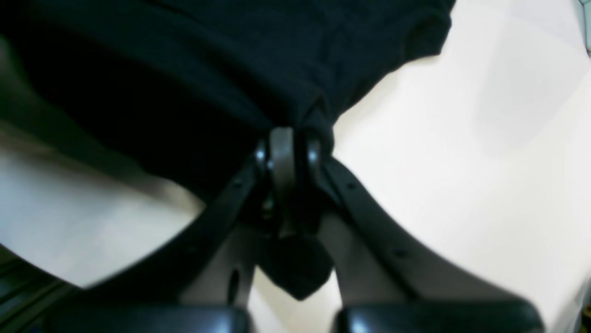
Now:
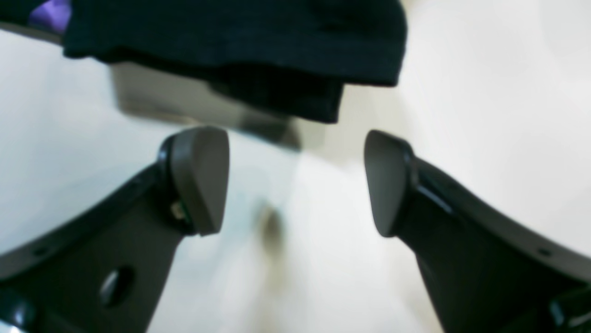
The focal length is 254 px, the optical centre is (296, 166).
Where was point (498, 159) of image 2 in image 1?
[425, 204]
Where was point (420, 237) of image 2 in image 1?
on the gripper
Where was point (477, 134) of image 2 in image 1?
[414, 183]
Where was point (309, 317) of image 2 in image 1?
[264, 299]
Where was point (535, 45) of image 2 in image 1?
[463, 130]
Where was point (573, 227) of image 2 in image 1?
[465, 265]
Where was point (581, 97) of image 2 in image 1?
[486, 174]
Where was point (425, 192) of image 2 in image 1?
on the gripper
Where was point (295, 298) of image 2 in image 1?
[257, 282]
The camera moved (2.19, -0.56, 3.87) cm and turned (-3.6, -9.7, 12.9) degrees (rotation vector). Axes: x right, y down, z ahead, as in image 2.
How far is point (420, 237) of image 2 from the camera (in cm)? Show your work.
Same point in image 1: it moves with the camera, so can't triangulate
Estimated depth ≈ 7.6 cm
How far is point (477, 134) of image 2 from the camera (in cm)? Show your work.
Same point in image 1: (414, 183)
Lens distortion: small
Without the rotation = (414, 183) rotated by (3.6, 9.7, -12.9) degrees = (470, 133)
Shift in x = 470 − 477 = -7 px, too small to triangulate
Estimated depth ≈ 16.5 cm
